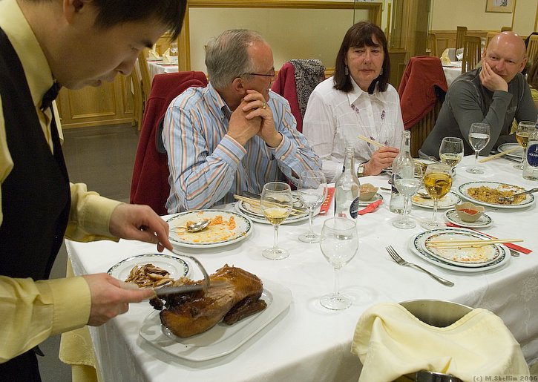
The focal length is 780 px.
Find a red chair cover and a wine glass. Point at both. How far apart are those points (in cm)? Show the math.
Red chair cover: pixel (147, 150), depth ≈ 250.1 cm
Wine glass: pixel (338, 255), depth ≈ 160.9 cm
Offset in the image plane ≈ 59.8 cm
Depth offset = 250.1 - 160.9 = 89.2 cm
Distance = sqrt(offset in the image plane^2 + depth offset^2) = sqrt(59.8^2 + 89.2^2) = 107.4 cm
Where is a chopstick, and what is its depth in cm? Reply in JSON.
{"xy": [470, 242], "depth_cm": 185.8}
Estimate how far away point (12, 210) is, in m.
1.34
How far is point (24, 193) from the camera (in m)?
1.35
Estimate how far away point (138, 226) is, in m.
1.66
